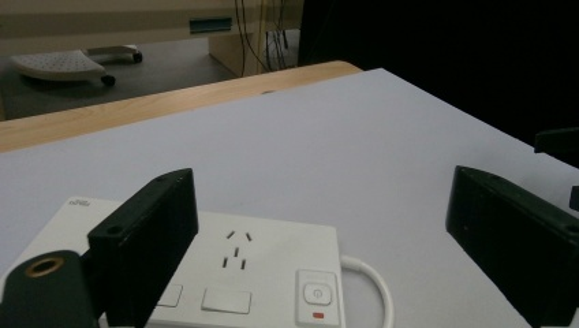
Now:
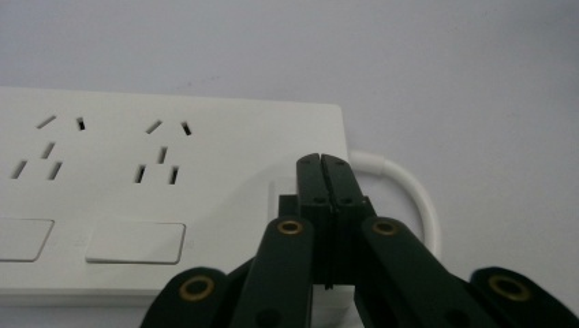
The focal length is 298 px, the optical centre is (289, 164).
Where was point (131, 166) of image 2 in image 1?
[220, 257]
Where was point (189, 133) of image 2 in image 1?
[250, 239]
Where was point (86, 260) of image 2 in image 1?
[201, 308]
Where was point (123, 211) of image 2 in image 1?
[218, 283]
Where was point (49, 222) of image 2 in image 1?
[180, 286]
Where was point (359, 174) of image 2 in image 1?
[346, 270]
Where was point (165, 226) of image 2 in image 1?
[241, 293]
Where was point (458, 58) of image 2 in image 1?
[412, 194]
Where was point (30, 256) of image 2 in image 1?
[173, 304]
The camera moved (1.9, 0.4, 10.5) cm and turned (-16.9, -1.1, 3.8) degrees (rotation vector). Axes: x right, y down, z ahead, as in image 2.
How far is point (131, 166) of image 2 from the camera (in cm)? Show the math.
In image 1: (220, 257)
Lens distortion: small
Without the rotation = (220, 257) rotated by (16.9, 1.1, -3.8) degrees = (232, 170)
Shift in x = 232 - 131 = 101 px
Pixels from centre = 232 - 289 = -57 px
Depth = (focal length * move right - pixels from centre * move ahead) / shift = (298 * 1.9 - (-57) * 10.5) / 101 = (566.2 - (-598.5)) / 101 = 1164.7 / 101 = 11.5 cm
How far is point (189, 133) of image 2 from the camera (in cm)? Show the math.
In image 1: (250, 239)
Lens distortion: small
Without the rotation = (250, 239) rotated by (16.9, 1.1, -3.8) degrees = (259, 152)
Shift in x = 259 - 189 = 70 px
Pixels from centre = 259 - 289 = -30 px
Depth = (focal length * move right - pixels from centre * move ahead) / shift = (298 * 1.9 - (-30) * 10.5) / 70 = (566.2 - (-315)) / 70 = 881.2 / 70 = 12.6 cm
